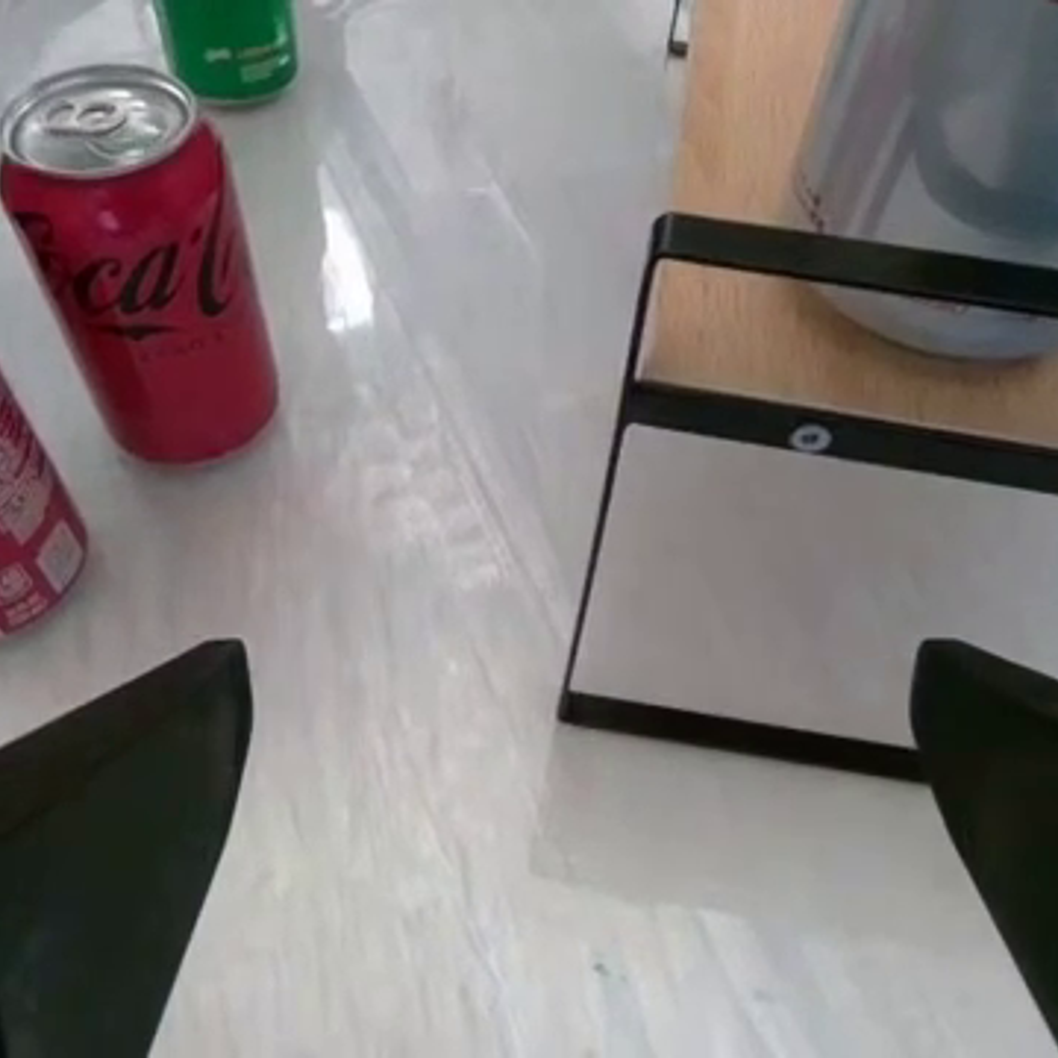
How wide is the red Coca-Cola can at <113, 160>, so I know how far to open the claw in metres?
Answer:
0.061
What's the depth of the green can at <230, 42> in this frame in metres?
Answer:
0.449
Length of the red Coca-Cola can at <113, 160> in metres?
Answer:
0.127
